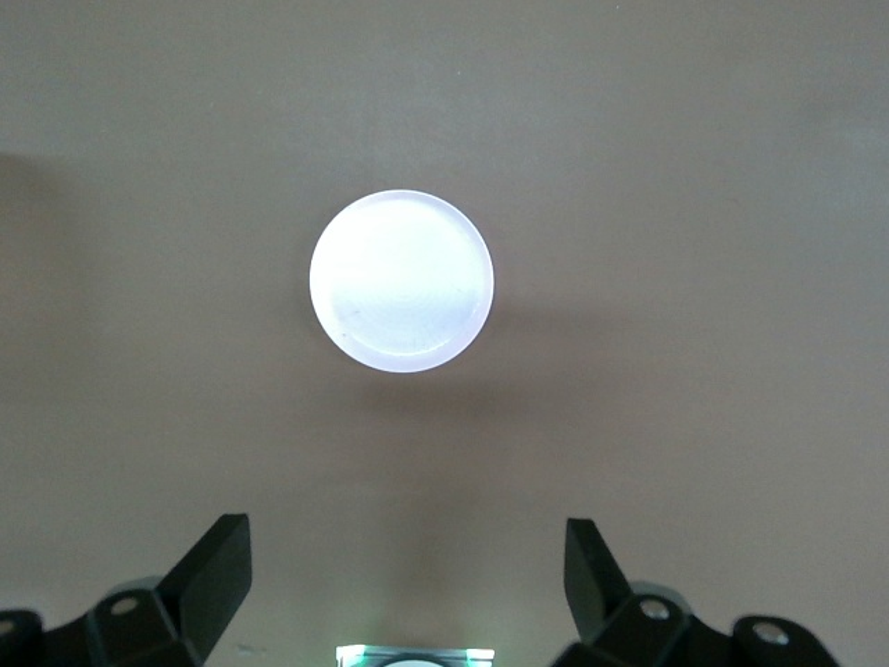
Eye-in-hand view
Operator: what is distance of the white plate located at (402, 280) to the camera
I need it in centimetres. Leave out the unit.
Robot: 55
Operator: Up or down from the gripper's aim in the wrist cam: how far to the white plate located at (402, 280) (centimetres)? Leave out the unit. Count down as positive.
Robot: -7
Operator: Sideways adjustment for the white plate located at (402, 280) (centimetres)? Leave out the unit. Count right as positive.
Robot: -3
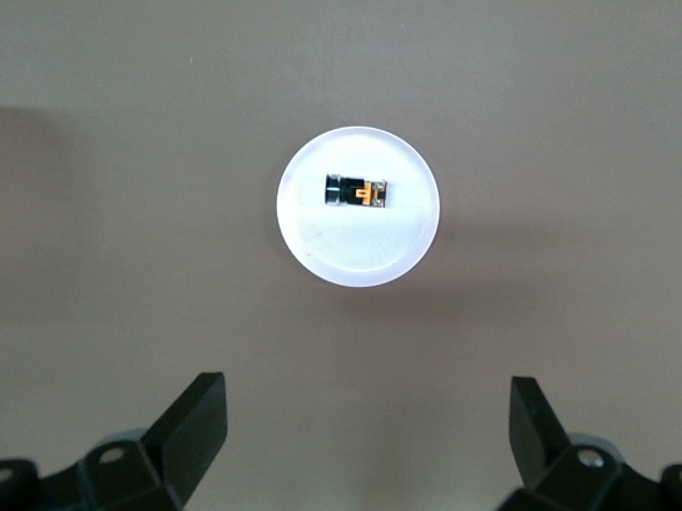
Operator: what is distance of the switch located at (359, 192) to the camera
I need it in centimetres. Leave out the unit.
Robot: 55
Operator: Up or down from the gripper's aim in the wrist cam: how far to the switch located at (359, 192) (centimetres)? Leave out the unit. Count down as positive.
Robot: -4
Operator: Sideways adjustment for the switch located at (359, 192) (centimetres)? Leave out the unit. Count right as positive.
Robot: -4
